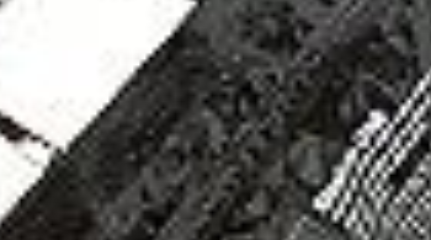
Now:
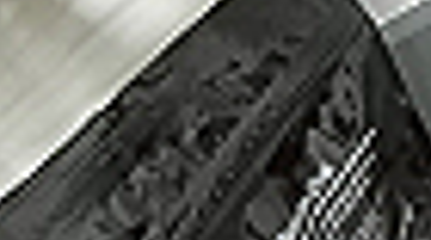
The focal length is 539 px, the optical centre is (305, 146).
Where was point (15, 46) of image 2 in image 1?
out of view
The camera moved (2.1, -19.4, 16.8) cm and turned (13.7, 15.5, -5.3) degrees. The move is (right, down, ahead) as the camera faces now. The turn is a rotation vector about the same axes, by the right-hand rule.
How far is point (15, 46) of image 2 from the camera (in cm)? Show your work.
Match in image 1: out of view, so can't triangulate
Depth: about 43.5 cm
